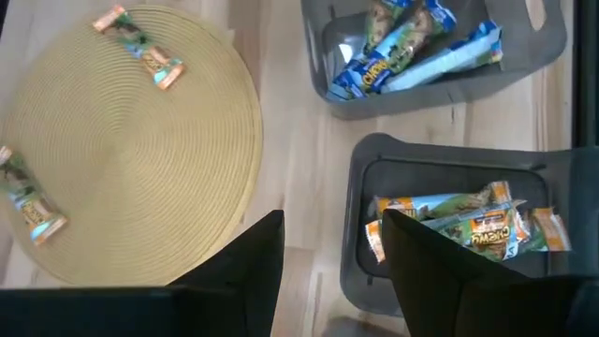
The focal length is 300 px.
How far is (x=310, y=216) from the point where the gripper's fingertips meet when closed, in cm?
21.8

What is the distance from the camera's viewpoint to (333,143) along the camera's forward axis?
0.331 meters

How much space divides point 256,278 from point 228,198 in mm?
283

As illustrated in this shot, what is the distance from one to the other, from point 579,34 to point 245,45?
34.8 centimetres

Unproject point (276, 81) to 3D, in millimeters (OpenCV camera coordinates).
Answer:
(-29, -102, 351)

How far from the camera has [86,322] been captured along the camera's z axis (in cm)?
3.6

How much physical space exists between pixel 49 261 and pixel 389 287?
0.405 m

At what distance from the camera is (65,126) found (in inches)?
15.42

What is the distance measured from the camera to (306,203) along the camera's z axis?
0.328 metres

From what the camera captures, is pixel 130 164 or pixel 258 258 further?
pixel 130 164

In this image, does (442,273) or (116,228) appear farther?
(116,228)

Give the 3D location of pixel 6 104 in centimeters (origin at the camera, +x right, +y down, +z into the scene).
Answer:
(-40.7, -9.0, 41.5)

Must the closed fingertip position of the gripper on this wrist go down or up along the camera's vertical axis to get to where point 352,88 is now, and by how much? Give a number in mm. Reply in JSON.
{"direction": "up", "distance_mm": 98}

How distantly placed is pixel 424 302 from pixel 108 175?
0.402m

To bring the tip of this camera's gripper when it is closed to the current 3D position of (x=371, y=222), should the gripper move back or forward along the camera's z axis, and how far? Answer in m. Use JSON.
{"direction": "forward", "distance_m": 0.179}

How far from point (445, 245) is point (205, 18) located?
40.0 cm

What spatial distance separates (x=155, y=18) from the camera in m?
0.390

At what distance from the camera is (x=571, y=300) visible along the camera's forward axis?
0.123 ft

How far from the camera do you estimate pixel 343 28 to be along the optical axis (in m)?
0.343

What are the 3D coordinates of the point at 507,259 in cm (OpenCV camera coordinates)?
(19.5, 8.5, 28.5)

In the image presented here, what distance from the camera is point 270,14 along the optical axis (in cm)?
36.4

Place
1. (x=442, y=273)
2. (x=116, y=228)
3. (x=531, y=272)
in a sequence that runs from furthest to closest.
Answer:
(x=116, y=228) > (x=531, y=272) > (x=442, y=273)

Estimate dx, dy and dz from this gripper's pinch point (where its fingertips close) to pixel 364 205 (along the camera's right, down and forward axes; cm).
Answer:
(5.5, 1.8, 20.7)

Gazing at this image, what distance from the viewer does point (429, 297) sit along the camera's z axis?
7.2cm

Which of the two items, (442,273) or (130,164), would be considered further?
(130,164)

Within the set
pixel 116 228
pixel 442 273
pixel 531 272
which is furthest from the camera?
pixel 116 228

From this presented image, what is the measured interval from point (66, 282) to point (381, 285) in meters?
0.369
